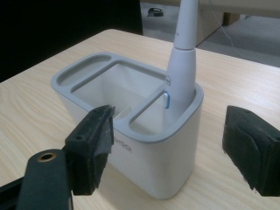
As for the holder at (141, 145) and the spot at pixel (218, 114), the farther away is the spot at pixel (218, 114).
Measured from the camera, the spot at pixel (247, 45) sits behind the spot at pixel (15, 65) by 0.689 metres.
From the lens, the spot at pixel (129, 26) is about 1.319 metres away.
With the spot at pixel (221, 92) set to zero depth, the spot at pixel (51, 61) sits at 0.170 metres.
From the holder at (141, 145) to the spot at pixel (51, 61) it is 0.439 metres.
The distance separating the spot at pixel (247, 45) and the spot at pixel (15, 65) is roughly 1.637 metres.
From the spot at pixel (218, 114) to the spot at pixel (199, 101) it is 0.152 metres.
The distance between the lens and the spot at pixel (199, 101) is 0.145 metres.
